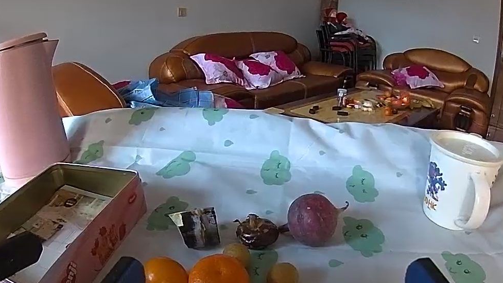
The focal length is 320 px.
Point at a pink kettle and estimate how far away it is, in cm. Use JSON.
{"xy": [28, 141], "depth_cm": 37.9}
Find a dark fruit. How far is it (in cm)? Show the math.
Location: (311, 215)
Edge pixels: (299, 242), (324, 196)
Span in pixels = √((324 − 299)² + (242 − 196)²) = 52 px
True span ≈ 4.9 cm
Distance from the camera = focal length × true span / span in pixels = 320 × 4.9 / 52 = 30.2 cm
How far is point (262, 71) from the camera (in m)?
2.817
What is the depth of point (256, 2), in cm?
335.2
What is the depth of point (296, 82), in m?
3.005
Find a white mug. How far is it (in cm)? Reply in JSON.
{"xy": [466, 164], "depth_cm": 28.7}
